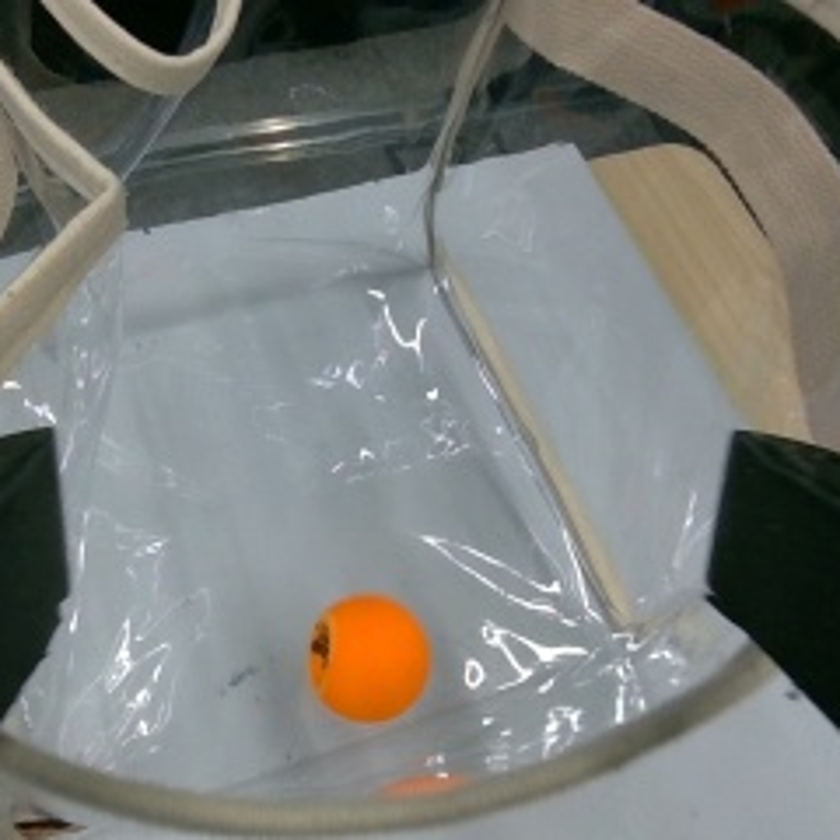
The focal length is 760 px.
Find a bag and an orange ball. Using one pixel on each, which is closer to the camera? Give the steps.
Bag: pixel (393, 376), depth ≈ 35.6 cm
Orange ball: pixel (369, 638), depth ≈ 26.8 cm
Compare the depths: 26.8 < 35.6
Closer: orange ball
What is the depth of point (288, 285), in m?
0.37
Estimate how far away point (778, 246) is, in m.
0.22
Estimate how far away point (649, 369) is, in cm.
36.8
